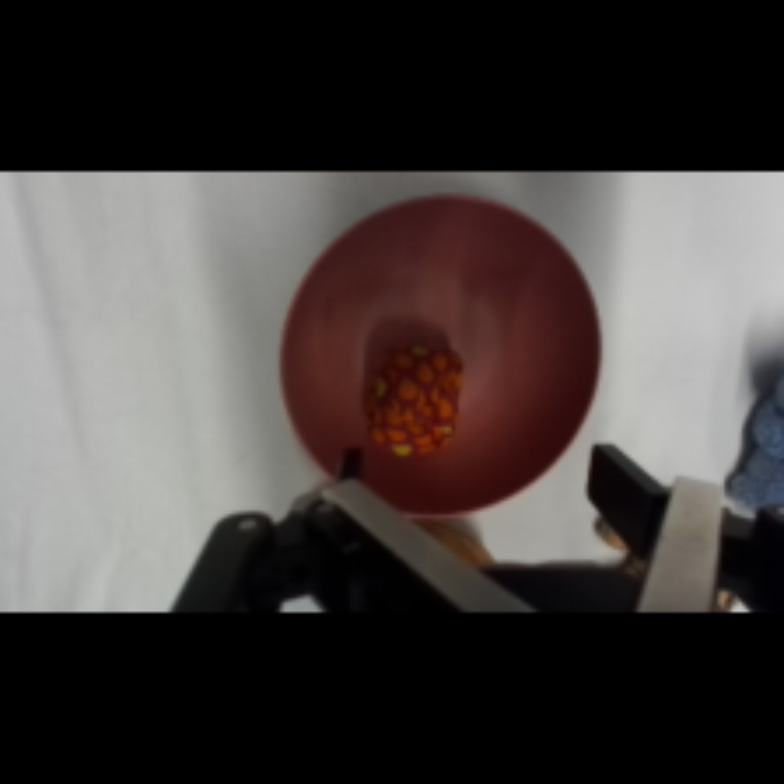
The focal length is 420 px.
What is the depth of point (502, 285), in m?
0.258
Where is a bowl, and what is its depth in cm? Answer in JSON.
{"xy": [477, 278], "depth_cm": 26.1}
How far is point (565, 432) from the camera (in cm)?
24.0
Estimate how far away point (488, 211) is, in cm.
20.9
